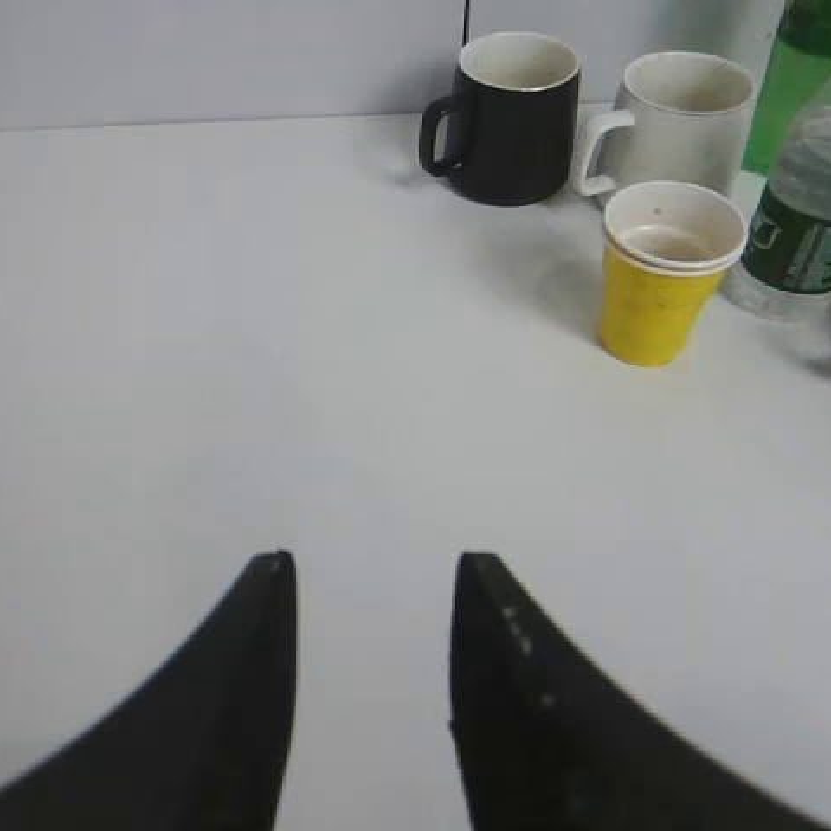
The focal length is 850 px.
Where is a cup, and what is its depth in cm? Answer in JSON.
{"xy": [674, 232], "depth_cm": 47.2}
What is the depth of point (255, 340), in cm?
51.1
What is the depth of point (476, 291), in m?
0.537
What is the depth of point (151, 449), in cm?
45.4
